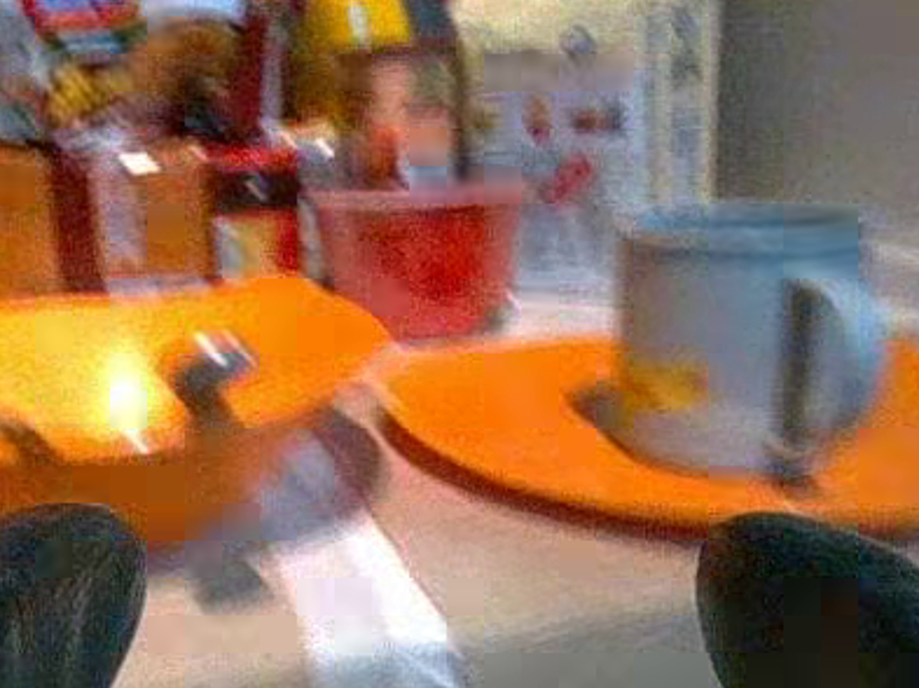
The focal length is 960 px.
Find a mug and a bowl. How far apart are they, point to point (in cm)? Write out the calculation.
Mug: at (751, 331), depth ≈ 29.3 cm
Bowl: at (71, 396), depth ≈ 36.8 cm
Offset across the image ≈ 23.1 cm
Depth offset = 36.8 - 29.3 = 7.5 cm
Total distance = √(offset across the image² + depth offset²) = √(23.1² + 7.5²) = 24.3 cm
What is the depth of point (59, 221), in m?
0.597
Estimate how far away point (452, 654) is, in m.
0.249
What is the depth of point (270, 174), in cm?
57.0
